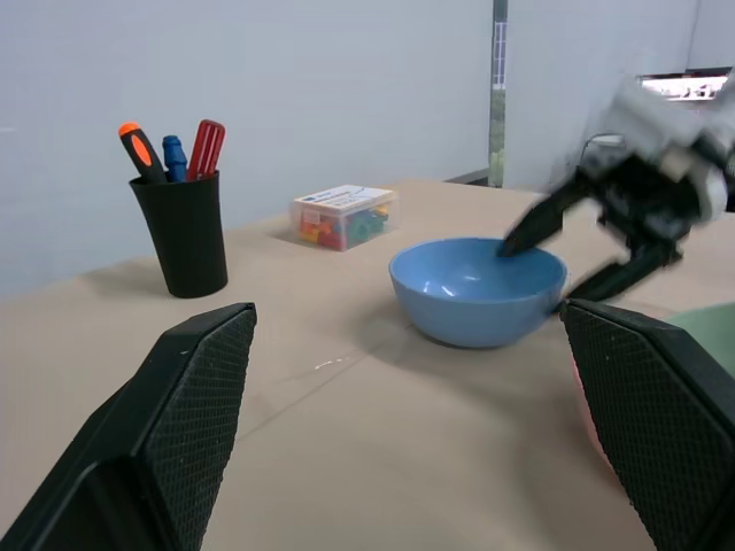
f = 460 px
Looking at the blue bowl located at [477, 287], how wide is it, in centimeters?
12.0 cm
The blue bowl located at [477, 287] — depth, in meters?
0.407 m
